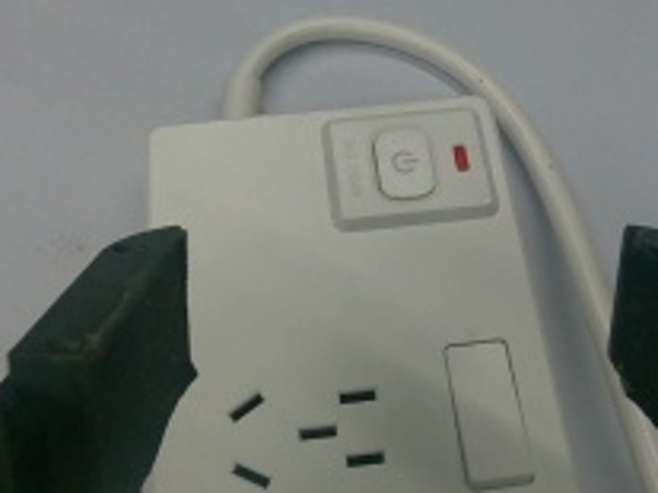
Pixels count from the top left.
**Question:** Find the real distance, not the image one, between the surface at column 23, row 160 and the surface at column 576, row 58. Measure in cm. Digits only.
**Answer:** 16.1

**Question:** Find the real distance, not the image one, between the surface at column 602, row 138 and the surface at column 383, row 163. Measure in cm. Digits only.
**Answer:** 7.3

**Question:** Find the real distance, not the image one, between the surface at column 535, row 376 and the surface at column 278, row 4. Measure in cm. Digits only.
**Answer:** 13.3

